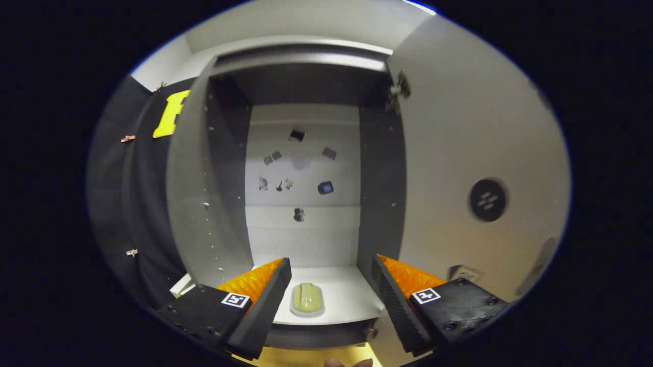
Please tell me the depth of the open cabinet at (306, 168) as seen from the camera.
About 0.447 meters.
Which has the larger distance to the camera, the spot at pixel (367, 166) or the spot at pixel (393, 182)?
the spot at pixel (367, 166)
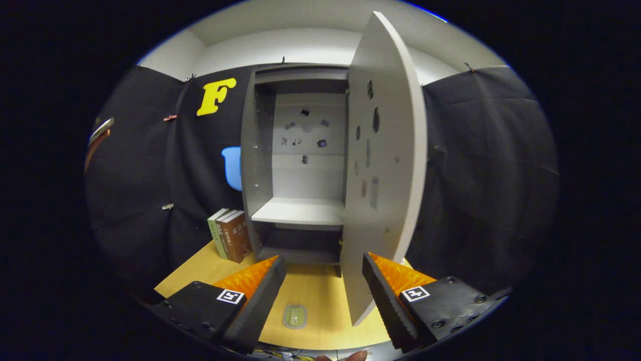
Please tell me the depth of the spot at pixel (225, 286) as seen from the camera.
About 0.068 meters.
